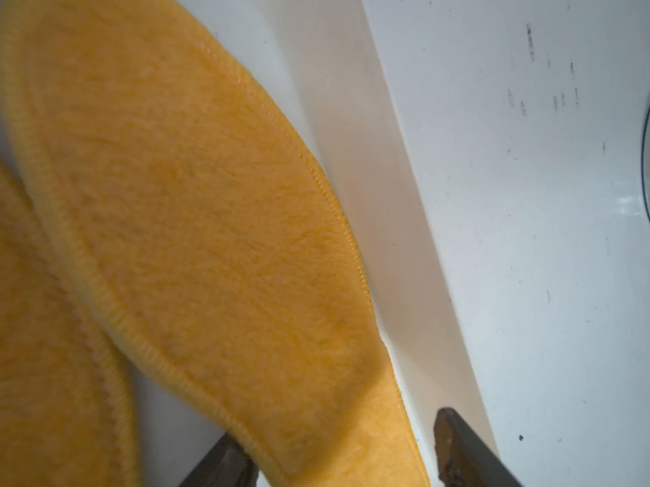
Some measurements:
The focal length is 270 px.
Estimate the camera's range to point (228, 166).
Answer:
Looks like 9 centimetres.
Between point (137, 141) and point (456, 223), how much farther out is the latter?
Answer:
About 7 centimetres.
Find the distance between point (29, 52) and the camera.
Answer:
Around 7 centimetres.
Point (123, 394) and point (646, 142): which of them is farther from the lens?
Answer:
That's point (646, 142).
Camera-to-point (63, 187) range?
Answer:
Roughly 7 centimetres.
